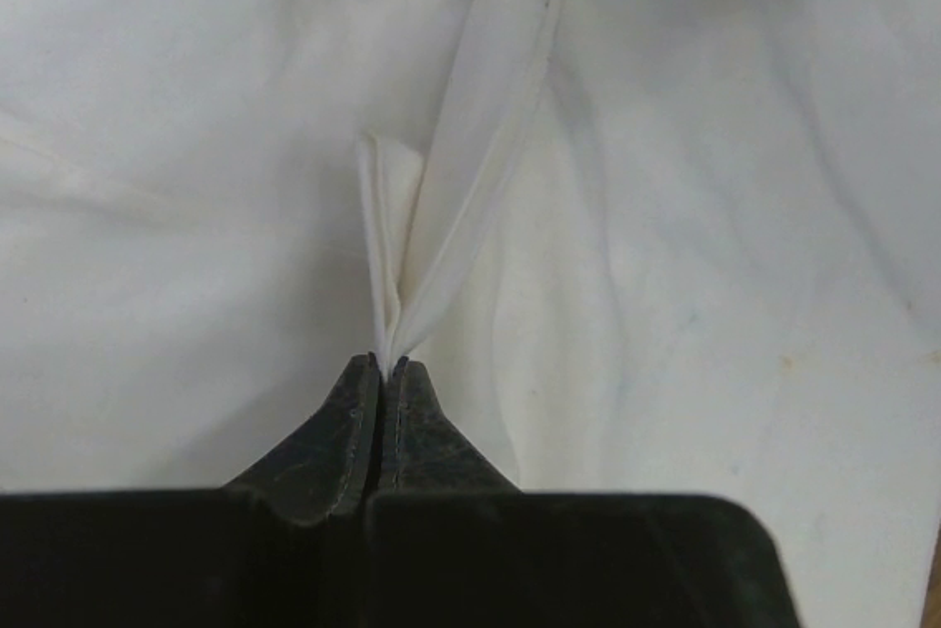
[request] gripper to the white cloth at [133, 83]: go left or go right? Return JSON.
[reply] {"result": "left"}
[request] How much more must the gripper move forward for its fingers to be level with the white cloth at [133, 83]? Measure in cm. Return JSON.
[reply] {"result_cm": 7.4}
